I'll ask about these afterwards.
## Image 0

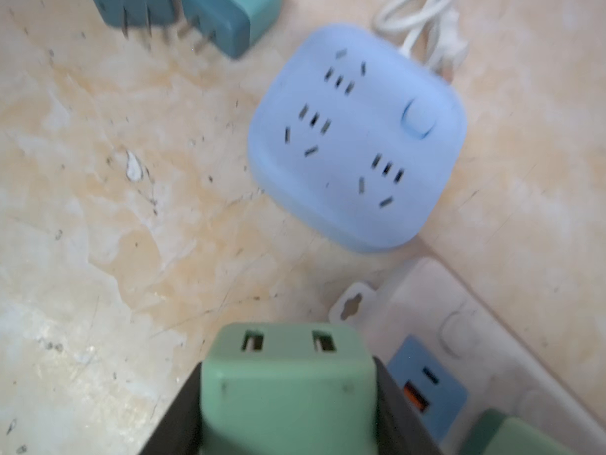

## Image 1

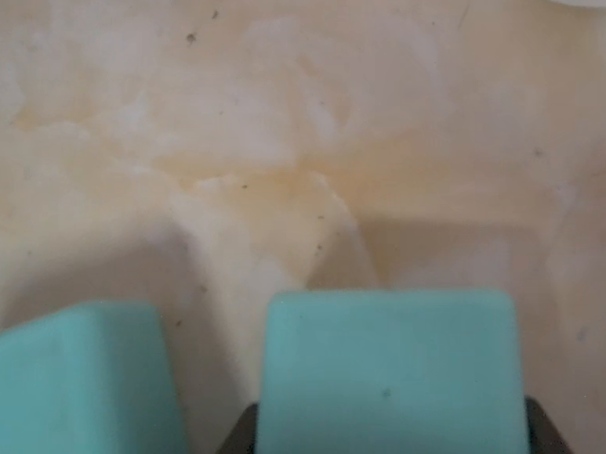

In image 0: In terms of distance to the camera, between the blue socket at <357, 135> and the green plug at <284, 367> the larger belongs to the blue socket.
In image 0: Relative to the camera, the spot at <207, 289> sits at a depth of 169mm.
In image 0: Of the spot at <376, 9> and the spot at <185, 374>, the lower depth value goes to the spot at <185, 374>.
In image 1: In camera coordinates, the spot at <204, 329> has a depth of 116mm.
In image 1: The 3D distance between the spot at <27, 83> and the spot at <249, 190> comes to 60mm.
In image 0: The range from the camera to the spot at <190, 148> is 179mm.
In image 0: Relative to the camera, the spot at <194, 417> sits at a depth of 78mm.
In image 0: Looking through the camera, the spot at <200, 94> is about 185mm away.
